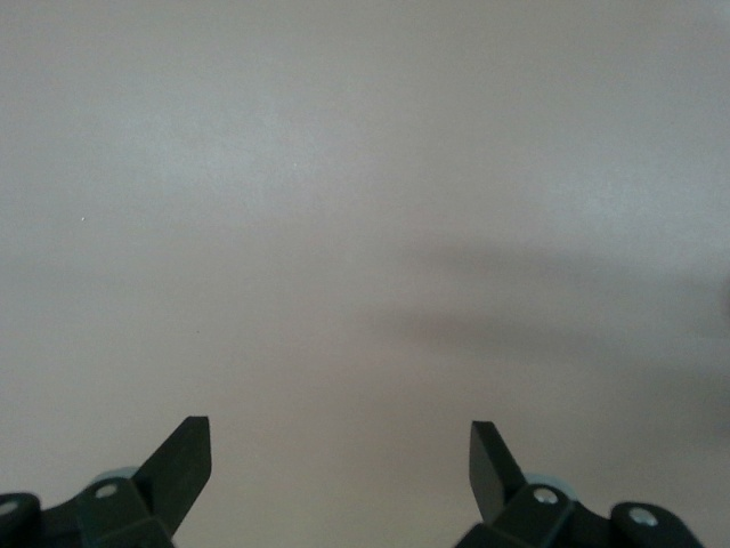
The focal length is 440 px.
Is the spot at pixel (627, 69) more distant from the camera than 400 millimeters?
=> Yep
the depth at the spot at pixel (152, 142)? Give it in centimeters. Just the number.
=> 56
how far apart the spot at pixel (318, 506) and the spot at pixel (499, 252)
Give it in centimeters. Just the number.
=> 44
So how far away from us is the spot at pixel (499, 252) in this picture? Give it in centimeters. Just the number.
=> 57
